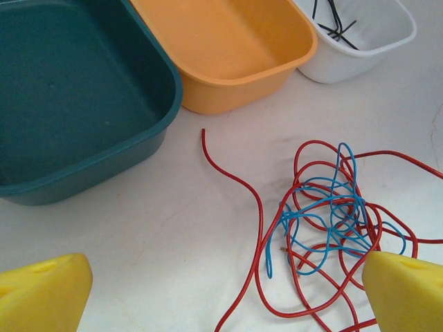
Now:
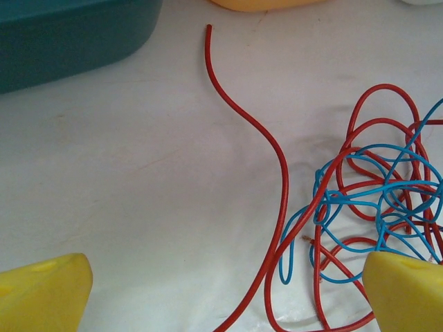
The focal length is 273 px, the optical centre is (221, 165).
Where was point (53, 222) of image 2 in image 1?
[121, 257]
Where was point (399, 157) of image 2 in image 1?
[333, 184]
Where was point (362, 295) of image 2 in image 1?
[334, 285]
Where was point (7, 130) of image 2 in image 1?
[91, 207]
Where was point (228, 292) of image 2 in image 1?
[235, 291]
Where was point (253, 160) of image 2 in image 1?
[238, 203]
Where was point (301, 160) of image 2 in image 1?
[270, 198]
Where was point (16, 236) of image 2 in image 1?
[102, 268]
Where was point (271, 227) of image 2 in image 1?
[257, 244]
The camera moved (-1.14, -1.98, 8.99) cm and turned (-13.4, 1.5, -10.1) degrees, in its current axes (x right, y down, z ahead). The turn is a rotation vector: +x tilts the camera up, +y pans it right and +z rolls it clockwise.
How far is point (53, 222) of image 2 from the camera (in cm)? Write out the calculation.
Match in image 1: (121, 257)
Lens distortion: small
Without the rotation = (121, 257) rotated by (13.4, -1.5, 10.1) degrees = (109, 172)
Parallax in x = 109 - 53 = 56 px
Pixels from centre = 109 - 221 = -112 px
Depth = (focal length * move right - pixels from centre * move ahead) / parallax = (273 * (-1.14) - (-112) * 8.99) / 56 = (-311.22 - (-1006.88)) / 56 = 695.66 / 56 = 12.4 cm
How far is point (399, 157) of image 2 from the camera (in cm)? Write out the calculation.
Match in image 1: (333, 184)
Lens distortion: small
Without the rotation = (333, 184) rotated by (13.4, -1.5, 10.1) degrees = (326, 139)
Parallax in x = 326 - 399 = -73 px
Pixels from centre = 326 - 221 = 105 px
Depth = (focal length * move right - pixels from centre * move ahead) / parallax = (273 * (-1.14) - 105 * 8.99) / (-73) = (-311.22 - 943.95) / (-73) = -1255.17 / (-73) = 17.2 cm
